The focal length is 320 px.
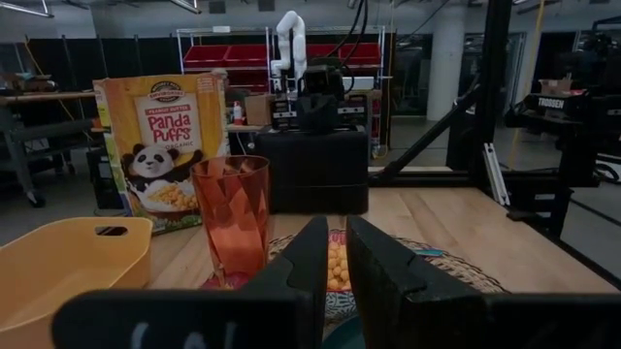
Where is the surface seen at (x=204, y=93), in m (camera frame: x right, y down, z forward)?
(-0.179, -0.139, 0.518)

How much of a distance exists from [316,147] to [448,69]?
5429mm

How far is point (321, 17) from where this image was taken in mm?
4749

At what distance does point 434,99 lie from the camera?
211.08 inches

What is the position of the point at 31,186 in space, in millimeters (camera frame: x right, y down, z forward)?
(-2768, 90, 3059)

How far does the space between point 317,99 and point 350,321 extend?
1.275ft

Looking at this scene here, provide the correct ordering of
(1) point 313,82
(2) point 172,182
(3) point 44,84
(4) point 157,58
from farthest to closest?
(4) point 157,58
(3) point 44,84
(1) point 313,82
(2) point 172,182

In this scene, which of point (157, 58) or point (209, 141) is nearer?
point (209, 141)

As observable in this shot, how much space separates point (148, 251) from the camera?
15.57 inches

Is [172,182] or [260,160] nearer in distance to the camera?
[260,160]

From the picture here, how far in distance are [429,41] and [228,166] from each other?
568.6cm

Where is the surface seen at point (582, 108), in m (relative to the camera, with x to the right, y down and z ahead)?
(0.615, -0.158, 0.708)

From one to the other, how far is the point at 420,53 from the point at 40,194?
5.509 meters

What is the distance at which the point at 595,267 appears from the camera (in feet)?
1.410

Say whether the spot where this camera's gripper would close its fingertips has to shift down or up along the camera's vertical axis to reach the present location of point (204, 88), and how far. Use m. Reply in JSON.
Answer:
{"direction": "up", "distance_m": 0.165}

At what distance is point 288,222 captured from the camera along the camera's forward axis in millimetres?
587

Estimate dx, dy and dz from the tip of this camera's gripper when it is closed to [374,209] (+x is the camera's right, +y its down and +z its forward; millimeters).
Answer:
(115, 47, 529)

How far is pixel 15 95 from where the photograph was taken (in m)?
3.032

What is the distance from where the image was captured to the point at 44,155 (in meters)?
3.271

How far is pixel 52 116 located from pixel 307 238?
4638 millimetres

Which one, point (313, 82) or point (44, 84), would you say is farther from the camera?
point (44, 84)

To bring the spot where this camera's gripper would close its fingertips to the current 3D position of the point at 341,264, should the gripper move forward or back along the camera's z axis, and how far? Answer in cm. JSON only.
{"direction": "forward", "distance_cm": 22.9}

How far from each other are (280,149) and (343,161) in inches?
4.71

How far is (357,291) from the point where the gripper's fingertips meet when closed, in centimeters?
2.3

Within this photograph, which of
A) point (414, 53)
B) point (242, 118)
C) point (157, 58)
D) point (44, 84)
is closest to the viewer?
point (242, 118)

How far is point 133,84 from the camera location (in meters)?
0.459

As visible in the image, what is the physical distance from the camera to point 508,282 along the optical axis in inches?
15.77
